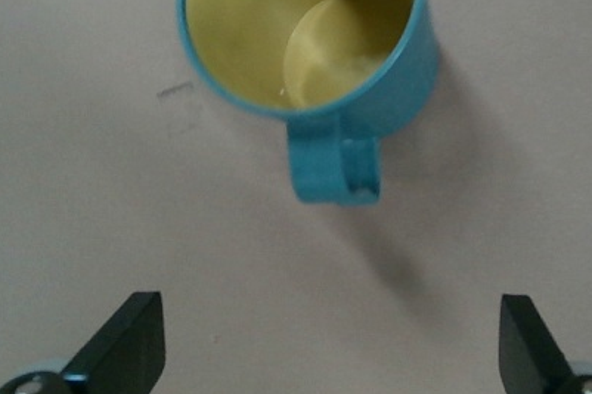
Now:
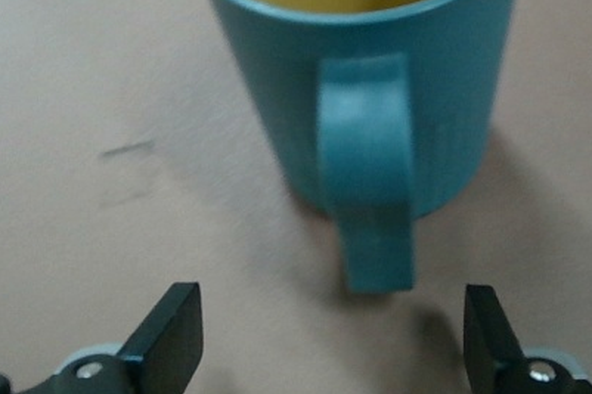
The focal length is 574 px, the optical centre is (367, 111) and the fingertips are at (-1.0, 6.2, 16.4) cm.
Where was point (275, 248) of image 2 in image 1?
[289, 186]
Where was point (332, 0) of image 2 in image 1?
out of view
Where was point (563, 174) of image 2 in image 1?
[495, 93]
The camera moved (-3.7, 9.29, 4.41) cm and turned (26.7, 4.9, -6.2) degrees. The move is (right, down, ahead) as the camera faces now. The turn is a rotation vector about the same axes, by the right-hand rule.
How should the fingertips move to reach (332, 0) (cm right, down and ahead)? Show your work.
Match in image 1: out of view, so can't triangulate
Depth by eye: about 20.3 cm
Right of the camera = (x - centre x) * depth / focal length = (332 - 367) * 20.3 / 574 = -1.2 cm
Down from the camera = (y - centre y) * depth / focal length = (0 - 111) * 20.3 / 574 = -3.9 cm
Offset = (right, down, depth) - fingertips = (-1.2, -3.9, 20.3) - (-1.0, 6.2, 16.4) = (-0.2, -10.1, 3.9) cm
If I closed now, would that point be between the fingertips? no
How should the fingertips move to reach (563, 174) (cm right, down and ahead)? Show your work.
Match in image 1: (495, 93)
Lens distortion: small
Without the rotation = (495, 93) rotated by (-26.7, -4.9, 6.2) degrees = (440, 388)
Parallax in y = 388 - 174 = 214 px
Pixels from centre = 388 - 111 = 277 px
Depth = (focal length * move down - pixels from centre * move ahead) / parallax = (574 * 9.29 - 277 * 4.41) / 214 = (5332.46 - 1221.57) / 214 = 4110.89 / 214 = 19.2 cm
Right of the camera = (x - centre x) * depth / focal length = (563 - 367) * 19.2 / 574 = 6.6 cm
Down from the camera = (y - centre y) * depth / focal length = (174 - 111) * 19.2 / 574 = 2.1 cm
Offset = (right, down, depth) - fingertips = (6.6, 2.1, 19.2) - (-1.0, 6.2, 16.4) = (7.6, -4.1, 2.8) cm
If I closed now, would that point be between the fingertips? no
